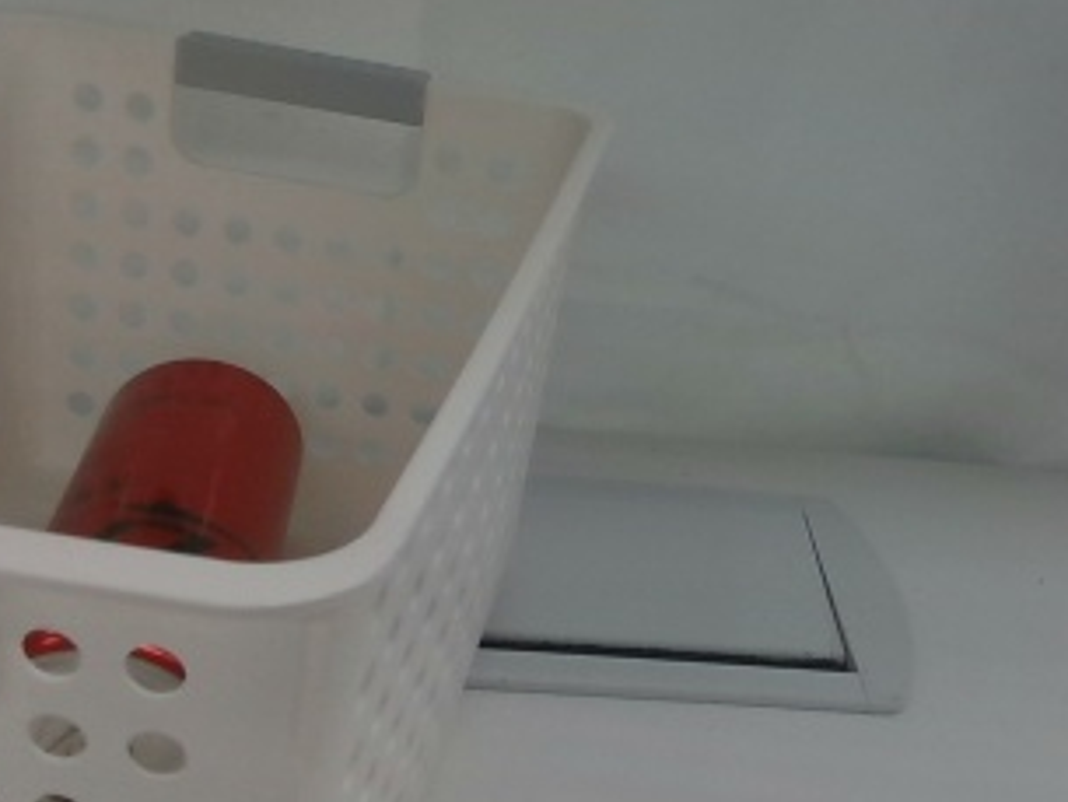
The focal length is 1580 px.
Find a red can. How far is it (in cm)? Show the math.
Position in the image: (183, 478)
Endpoints: (92, 439), (299, 474)
Size in pixels = √((299 − 92)² + (474 − 439)²) = 210 px
Actual size ≈ 5.3 cm
Distance = focal length × actual size / size in pixels = 1580 × 5.3 / 210 = 39.9 cm
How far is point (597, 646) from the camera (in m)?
0.443
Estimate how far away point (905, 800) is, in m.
0.402
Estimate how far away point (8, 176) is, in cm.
45.3
